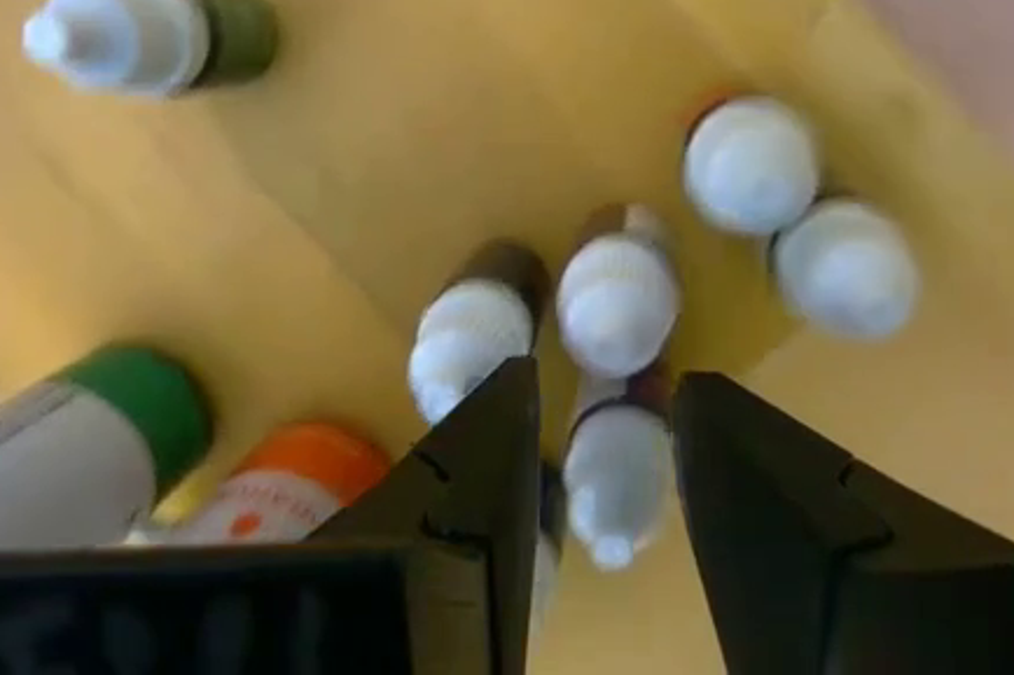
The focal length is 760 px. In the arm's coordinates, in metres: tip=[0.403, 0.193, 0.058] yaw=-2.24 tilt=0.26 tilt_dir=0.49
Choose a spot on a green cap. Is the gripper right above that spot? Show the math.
Green cap: pixel (153, 402)
Going straight down, the gripper lands at: (617, 390)
Gap right in the picture ≈ -0.098 m
Gap up in the picture ≈ -0.020 m
Picture right, in the arm's axes = (cos(yaw), sin(yaw)) = (cos(-2.24), sin(-2.24)) = (-0.620, -0.784)
Picture up, in the arm's axes = (-sin(yaw), cos(yaw)) = (0.784, -0.620)
Move = gap right × picture right + gap up × picture up = -0.098 × (-0.620, -0.784) + (-0.020) × (0.784, -0.620) = (0.045, 0.089) m
Target = tip + move = (0.403, 0.193) + (0.045, 0.089) = (0.448, 0.282) m
Distance to move = √(0.045² + 0.089²) = 0.100 m
Lined up (within 0.02 m)? 0.100 ≥ 0.02, so no
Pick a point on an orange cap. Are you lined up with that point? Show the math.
Orange cap: pixel (297, 477)
Going straight down, the gripper lands at: (617, 390)
Gap right in the picture ≈ -0.063 m
Gap up in the picture ≈ -0.030 m
Picture right, in the arm's axes = (cos(yaw), sin(yaw)) = (cos(-2.24), sin(-2.24)) = (-0.620, -0.784)
Picture up, in the arm's axes = (-sin(yaw), cos(yaw)) = (0.784, -0.620)
Move = gap right × picture right + gap up × picture up = -0.063 × (-0.620, -0.784) + (-0.030) × (0.784, -0.620) = (0.016, 0.068) m
Target = tip + move = (0.403, 0.193) + (0.016, 0.068) = (0.419, 0.261) m
Distance to move = √(0.016² + 0.068²) = 0.070 m
Lined up (within 0.02 m)? 0.070 ≥ 0.02, so no
